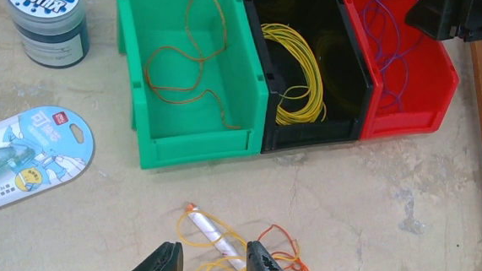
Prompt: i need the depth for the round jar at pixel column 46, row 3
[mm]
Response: approximately 309 millimeters

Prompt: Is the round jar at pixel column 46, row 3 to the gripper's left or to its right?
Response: left

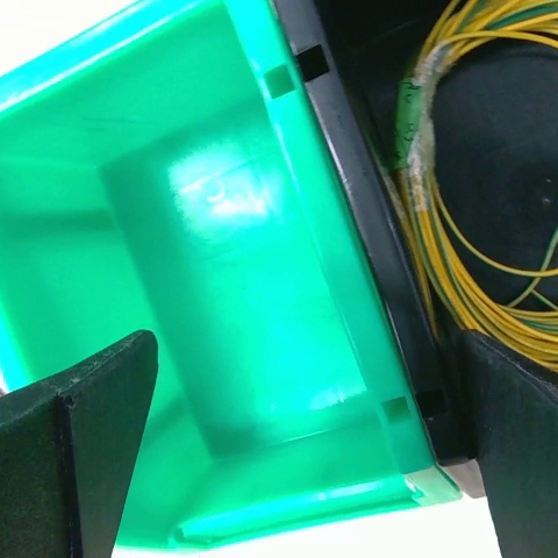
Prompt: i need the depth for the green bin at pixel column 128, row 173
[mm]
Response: approximately 216 millimeters

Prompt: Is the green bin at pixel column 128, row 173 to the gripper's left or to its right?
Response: left

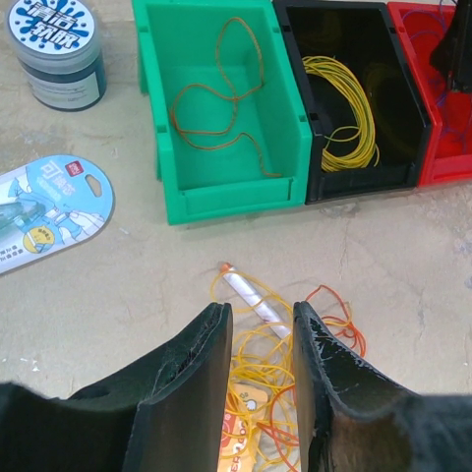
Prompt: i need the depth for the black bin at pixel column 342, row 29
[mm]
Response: approximately 426 millimeters

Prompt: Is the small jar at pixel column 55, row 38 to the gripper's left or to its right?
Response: left

